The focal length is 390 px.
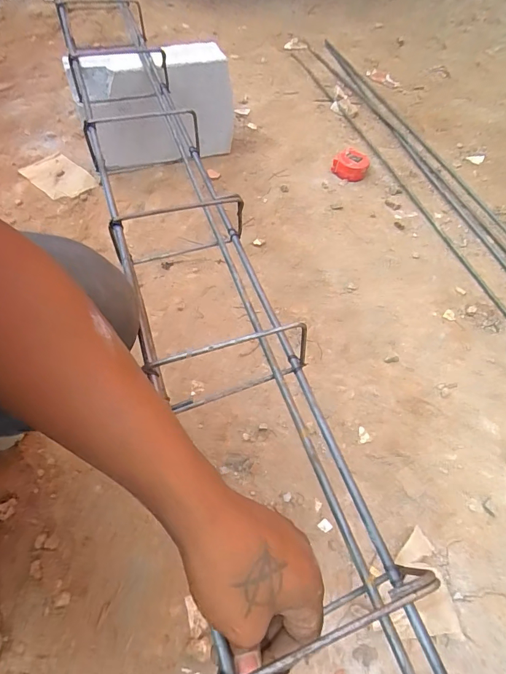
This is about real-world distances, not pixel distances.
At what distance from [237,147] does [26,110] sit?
55.4 cm

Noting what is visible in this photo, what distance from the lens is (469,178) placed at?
3.042ft

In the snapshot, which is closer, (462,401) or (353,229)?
(462,401)

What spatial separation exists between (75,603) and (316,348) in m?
0.460

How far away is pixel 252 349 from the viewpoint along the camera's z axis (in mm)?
633

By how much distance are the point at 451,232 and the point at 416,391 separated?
1.287ft

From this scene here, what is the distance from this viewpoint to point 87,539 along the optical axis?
0.472 meters

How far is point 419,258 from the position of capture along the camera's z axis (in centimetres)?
76.9

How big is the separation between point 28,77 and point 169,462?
1.455m

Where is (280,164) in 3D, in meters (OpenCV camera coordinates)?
(0.064, -0.403, 0.924)

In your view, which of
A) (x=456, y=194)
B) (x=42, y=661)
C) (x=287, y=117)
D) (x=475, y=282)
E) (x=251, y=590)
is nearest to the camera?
(x=251, y=590)

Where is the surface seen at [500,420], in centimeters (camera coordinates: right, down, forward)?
(37.1, 12.5, 59.0)

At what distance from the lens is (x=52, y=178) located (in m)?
0.876

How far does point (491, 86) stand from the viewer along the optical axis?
3.912 ft

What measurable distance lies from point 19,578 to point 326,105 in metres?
1.214

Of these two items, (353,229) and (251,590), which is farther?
(353,229)

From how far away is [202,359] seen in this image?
24.31 inches

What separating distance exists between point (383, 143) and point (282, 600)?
107.6cm

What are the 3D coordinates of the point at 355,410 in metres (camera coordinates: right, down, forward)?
(0.151, 0.110, 0.584)

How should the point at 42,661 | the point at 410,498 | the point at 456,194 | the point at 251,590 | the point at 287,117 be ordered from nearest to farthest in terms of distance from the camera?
1. the point at 251,590
2. the point at 42,661
3. the point at 410,498
4. the point at 456,194
5. the point at 287,117

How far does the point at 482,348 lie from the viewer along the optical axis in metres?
0.658

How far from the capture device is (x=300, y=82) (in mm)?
1189

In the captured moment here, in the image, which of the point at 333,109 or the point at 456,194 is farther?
the point at 333,109
